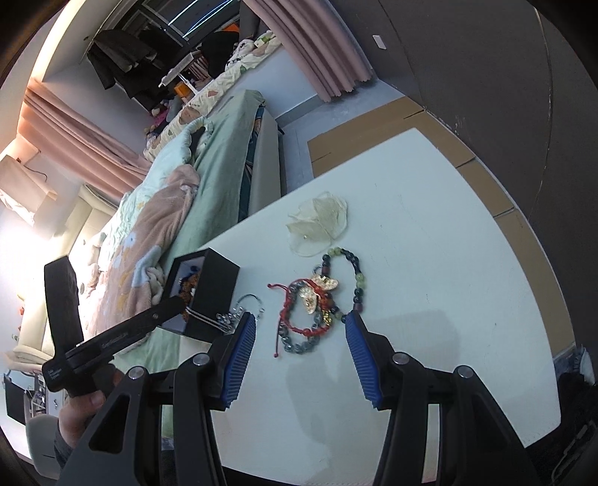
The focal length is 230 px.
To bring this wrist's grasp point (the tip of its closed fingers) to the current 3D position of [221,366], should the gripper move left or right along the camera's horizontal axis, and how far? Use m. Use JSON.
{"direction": "left", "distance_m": 0.030}

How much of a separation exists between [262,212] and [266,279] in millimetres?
122

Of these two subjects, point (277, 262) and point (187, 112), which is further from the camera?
point (187, 112)

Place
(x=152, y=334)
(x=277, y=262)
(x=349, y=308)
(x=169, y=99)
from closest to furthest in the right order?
(x=349, y=308)
(x=277, y=262)
(x=152, y=334)
(x=169, y=99)

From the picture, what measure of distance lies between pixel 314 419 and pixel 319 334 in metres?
0.08

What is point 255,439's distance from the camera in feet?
0.60

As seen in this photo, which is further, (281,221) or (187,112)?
(187,112)

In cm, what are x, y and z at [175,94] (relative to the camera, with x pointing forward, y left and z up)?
(181.3, 137.7, 180.2)

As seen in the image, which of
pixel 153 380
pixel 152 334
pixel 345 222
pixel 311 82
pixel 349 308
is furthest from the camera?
pixel 311 82

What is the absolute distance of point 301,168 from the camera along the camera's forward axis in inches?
46.65

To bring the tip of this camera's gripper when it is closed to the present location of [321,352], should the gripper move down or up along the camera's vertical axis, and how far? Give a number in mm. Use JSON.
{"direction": "down", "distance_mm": 52}

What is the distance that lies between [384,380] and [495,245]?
0.16m

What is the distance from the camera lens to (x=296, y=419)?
0.574 ft

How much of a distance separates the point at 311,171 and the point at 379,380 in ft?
3.77

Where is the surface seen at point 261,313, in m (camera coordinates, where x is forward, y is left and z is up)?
(0.261, 0.044, -0.067)

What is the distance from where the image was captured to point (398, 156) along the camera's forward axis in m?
0.24

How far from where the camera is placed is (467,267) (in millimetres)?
152

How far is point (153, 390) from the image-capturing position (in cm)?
6.1

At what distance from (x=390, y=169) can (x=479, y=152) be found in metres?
0.70

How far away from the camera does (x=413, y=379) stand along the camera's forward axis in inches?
2.49

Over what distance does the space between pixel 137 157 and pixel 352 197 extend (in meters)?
2.21

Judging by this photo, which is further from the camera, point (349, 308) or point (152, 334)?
point (152, 334)

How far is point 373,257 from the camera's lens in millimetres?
212

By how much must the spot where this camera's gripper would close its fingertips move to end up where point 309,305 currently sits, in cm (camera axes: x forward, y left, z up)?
(9.0, -0.9, -1.1)

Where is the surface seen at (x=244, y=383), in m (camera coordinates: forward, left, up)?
(0.226, 0.062, -0.143)

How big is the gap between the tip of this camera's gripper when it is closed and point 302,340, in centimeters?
9.8

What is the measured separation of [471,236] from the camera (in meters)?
0.16
